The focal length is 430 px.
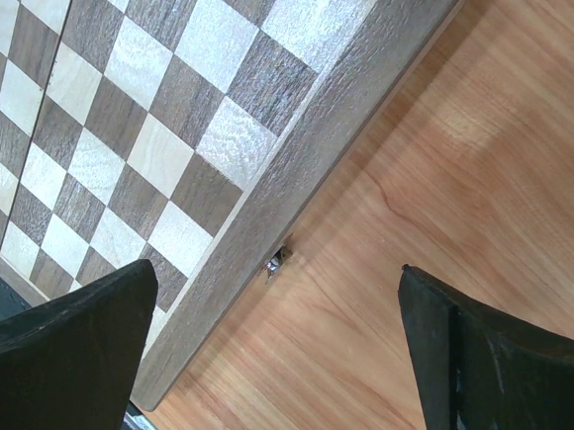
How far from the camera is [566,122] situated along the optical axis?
15.7 centimetres

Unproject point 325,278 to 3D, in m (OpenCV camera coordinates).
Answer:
(0.020, 0.033, 0.219)

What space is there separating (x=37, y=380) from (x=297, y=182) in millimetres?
122

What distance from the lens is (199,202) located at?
0.671ft

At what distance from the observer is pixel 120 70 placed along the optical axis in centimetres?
19.9

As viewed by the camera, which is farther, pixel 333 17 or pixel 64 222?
pixel 64 222

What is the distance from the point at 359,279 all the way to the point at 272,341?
0.070 meters

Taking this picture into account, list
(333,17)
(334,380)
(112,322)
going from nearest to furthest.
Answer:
1. (112,322)
2. (333,17)
3. (334,380)

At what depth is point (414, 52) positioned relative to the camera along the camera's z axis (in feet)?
0.489

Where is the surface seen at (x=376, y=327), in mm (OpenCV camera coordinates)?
(46, 58, 216)

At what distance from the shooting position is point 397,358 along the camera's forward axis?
216 mm

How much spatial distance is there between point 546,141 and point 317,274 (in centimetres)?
11.8

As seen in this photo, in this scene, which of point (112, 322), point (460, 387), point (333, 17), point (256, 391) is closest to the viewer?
point (460, 387)

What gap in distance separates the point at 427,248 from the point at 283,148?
0.080 m

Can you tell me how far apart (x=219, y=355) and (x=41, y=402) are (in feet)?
0.626

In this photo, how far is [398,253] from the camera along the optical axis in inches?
7.84

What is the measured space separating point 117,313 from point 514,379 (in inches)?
3.80

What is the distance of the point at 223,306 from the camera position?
219 millimetres

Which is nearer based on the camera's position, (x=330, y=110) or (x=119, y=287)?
(x=119, y=287)

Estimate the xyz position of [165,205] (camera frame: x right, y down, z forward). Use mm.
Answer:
(-61, -5, 213)

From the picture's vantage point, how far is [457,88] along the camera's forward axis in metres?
0.169

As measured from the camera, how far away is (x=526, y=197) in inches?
6.70
